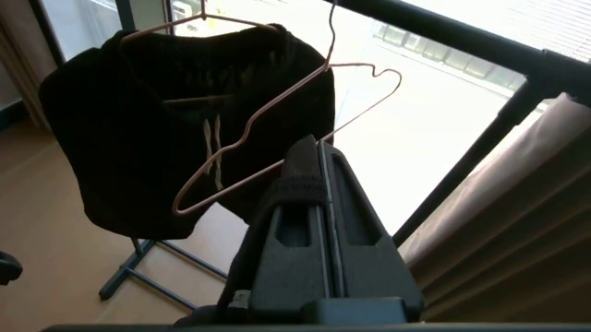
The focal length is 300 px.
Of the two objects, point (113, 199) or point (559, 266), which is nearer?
point (113, 199)

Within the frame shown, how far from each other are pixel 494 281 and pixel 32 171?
1.892m

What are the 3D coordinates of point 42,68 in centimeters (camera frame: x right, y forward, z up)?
(-108.8, 129.1, 41.6)

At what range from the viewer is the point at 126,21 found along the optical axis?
3.564 ft

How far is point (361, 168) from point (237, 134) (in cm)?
87.0

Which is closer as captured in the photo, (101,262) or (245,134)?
(245,134)

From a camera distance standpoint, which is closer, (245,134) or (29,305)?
(245,134)

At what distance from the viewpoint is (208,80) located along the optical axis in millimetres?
459

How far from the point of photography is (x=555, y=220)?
674 mm

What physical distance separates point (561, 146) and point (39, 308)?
1611 mm

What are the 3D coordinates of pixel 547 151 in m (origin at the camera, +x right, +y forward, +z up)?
(0.519, 0.603, 0.025)

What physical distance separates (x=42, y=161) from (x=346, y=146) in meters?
1.434

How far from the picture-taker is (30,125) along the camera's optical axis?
1.519 meters

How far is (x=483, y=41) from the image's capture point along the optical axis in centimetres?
25.4

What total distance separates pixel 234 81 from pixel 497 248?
31.99 inches

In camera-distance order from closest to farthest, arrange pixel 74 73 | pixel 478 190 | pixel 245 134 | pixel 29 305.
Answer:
1. pixel 74 73
2. pixel 245 134
3. pixel 478 190
4. pixel 29 305

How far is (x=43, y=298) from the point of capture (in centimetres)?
107.8

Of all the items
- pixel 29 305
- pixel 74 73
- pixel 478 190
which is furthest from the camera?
pixel 29 305

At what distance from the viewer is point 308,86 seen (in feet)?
1.764

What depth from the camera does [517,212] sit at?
2.320ft

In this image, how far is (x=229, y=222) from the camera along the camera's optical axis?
147.9 centimetres

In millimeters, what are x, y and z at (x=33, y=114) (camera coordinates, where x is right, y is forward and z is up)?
(-1261, 1441, 240)

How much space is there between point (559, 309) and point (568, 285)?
158mm
